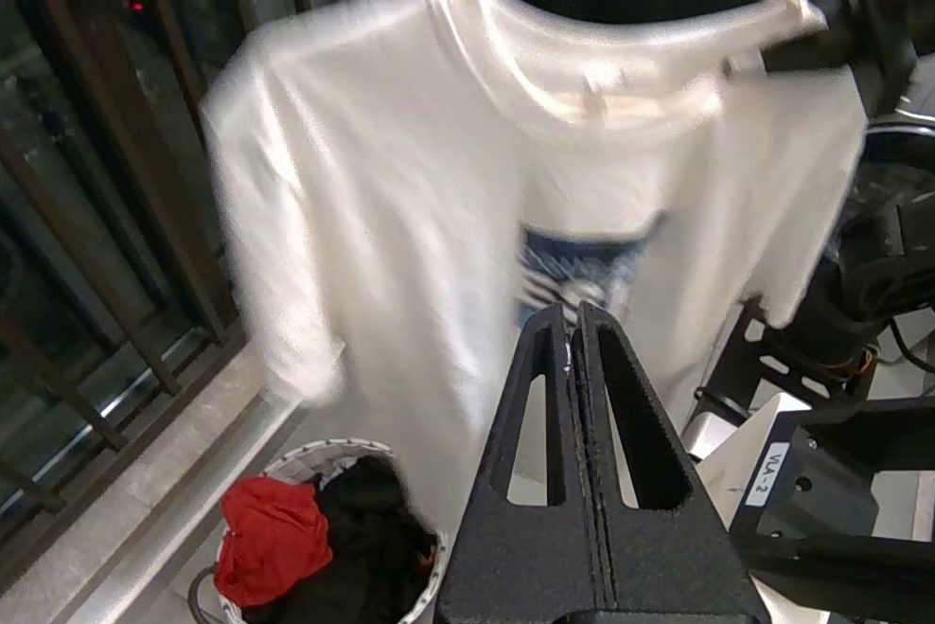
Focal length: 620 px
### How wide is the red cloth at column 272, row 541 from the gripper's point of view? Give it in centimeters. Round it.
17 centimeters.

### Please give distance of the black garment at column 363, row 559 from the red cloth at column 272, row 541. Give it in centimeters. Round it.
15 centimeters.

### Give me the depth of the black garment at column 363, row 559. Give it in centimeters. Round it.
100 centimeters.

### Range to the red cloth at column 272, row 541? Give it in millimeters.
955 millimeters.

